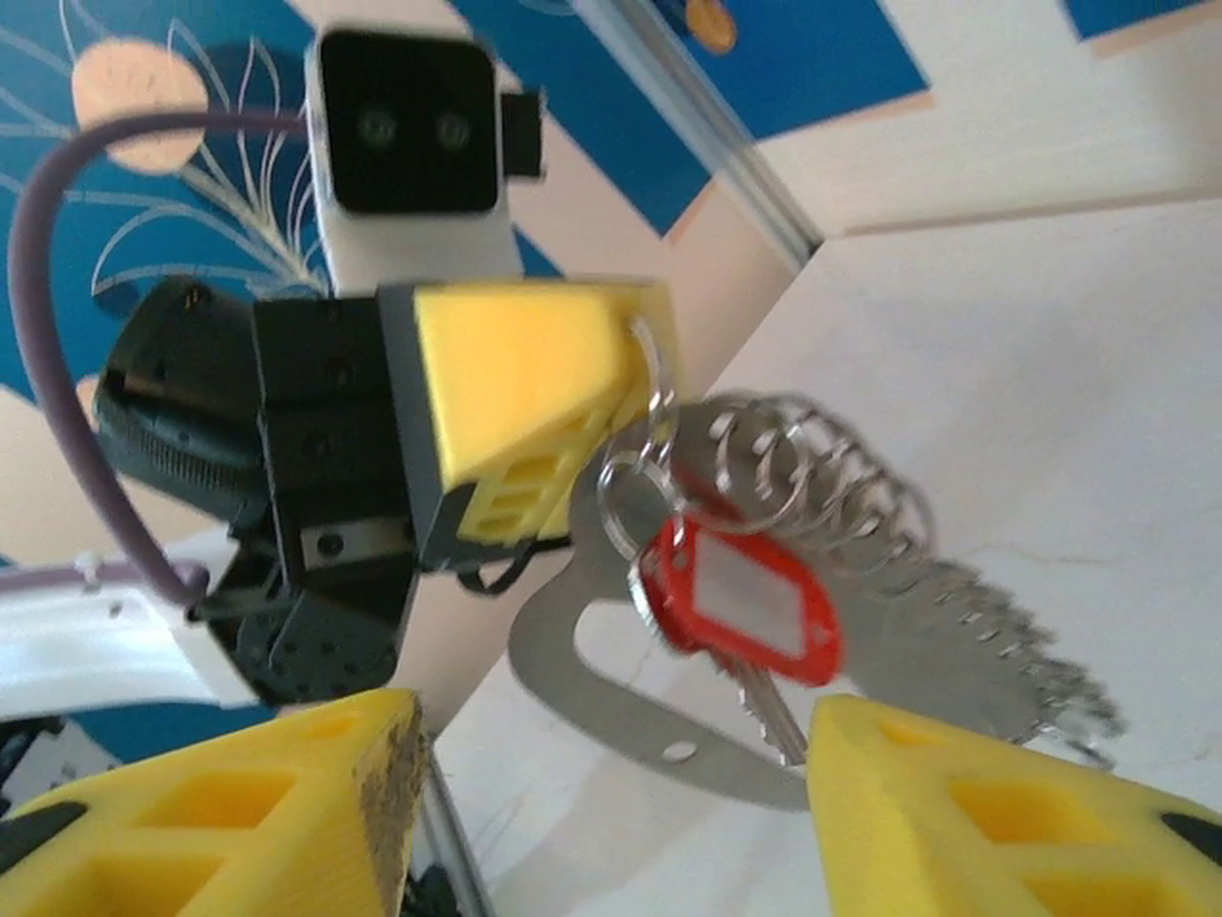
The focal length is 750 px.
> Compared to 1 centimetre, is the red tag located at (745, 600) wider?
yes
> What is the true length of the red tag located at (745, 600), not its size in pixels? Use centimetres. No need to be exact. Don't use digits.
three centimetres
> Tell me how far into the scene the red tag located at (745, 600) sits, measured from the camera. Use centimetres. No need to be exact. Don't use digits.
twelve centimetres
